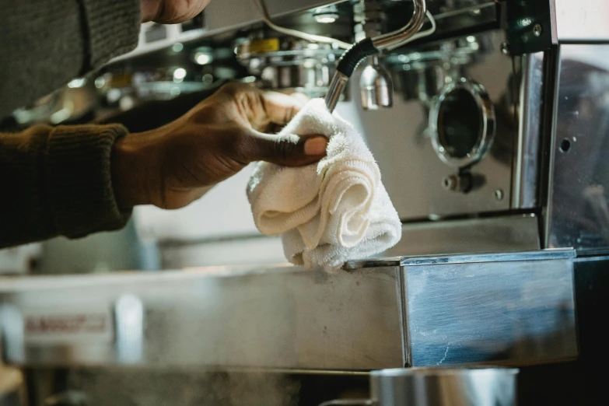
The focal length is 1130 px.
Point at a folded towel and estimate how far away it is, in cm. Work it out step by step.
Pixel: (325, 197)
Edge pixels: (294, 117), (350, 259)
Size in the image = sqrt((350 - 294)^2 + (259 - 117)^2) = 153 px
True size ≈ 13.0 cm
Distance = focal length * true size / size in the image = 1130 * 13.0 / 153 = 96.0 cm
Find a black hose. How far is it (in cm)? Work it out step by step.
Pixel: (355, 56)
Edge pixels: (338, 71), (372, 41)
Size in the image = sqrt((372 - 338)^2 + (71 - 41)^2) = 45 px
True size ≈ 4.0 cm
Distance = focal length * true size / size in the image = 1130 * 4.0 / 45 = 100.4 cm
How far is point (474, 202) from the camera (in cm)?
108.4
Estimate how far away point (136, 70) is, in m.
1.368
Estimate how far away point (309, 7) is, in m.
1.041
